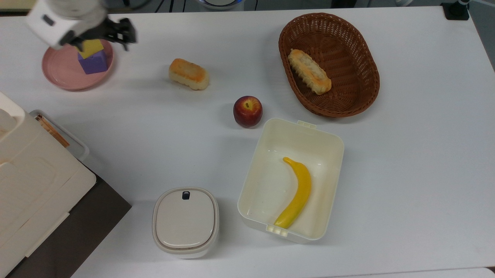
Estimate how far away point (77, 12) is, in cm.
52.8
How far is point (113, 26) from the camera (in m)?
0.663
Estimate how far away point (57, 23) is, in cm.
54.3
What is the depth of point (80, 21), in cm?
54.9
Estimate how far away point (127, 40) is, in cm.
71.6
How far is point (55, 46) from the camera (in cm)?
55.5
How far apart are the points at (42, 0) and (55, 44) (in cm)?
6.8
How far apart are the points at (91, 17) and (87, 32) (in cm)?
5.9
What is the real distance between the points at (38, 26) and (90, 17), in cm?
8.1
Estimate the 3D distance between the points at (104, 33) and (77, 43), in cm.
10.3
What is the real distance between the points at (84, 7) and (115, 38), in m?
0.163
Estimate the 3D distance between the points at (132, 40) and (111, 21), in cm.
6.0
